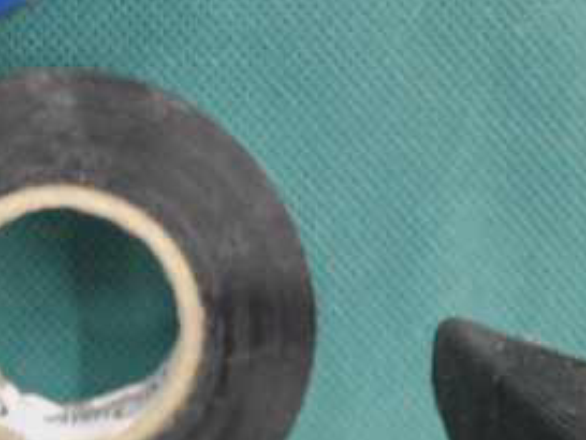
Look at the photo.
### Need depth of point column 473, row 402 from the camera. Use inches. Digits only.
6.0

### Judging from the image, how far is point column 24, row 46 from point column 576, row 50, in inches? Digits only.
3.1

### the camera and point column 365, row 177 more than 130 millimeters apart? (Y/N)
Y

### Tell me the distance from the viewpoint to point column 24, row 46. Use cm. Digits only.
19.0

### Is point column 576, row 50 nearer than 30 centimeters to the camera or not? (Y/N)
Y

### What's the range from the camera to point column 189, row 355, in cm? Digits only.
17.7

